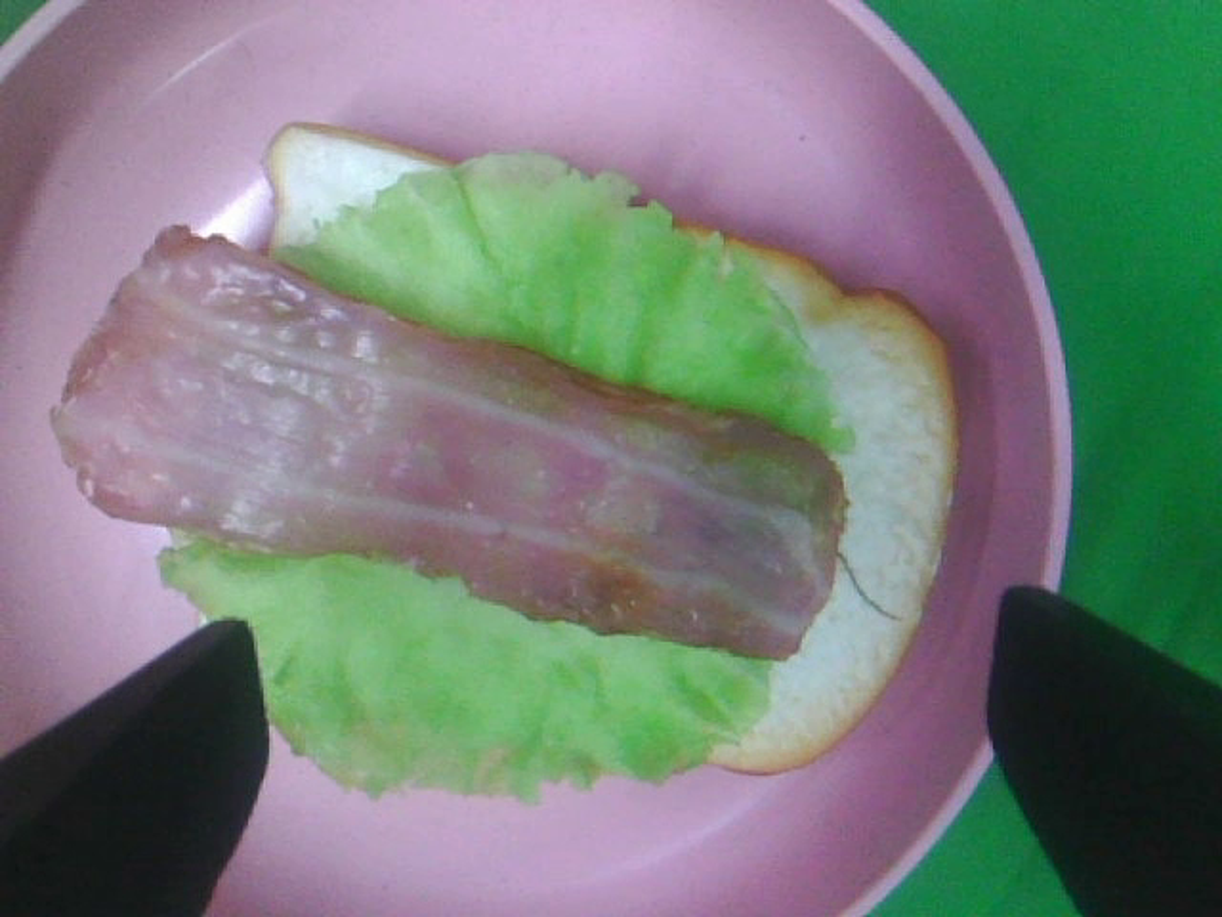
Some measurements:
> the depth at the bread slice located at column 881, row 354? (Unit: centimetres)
17.6 cm
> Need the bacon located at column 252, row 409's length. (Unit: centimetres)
13.5 cm
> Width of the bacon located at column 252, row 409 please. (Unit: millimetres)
42 mm
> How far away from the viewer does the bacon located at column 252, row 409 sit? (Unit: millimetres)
157 mm
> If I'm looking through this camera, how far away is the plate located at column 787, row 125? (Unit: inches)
7.1 in
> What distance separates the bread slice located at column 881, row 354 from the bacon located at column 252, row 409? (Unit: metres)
0.110 m
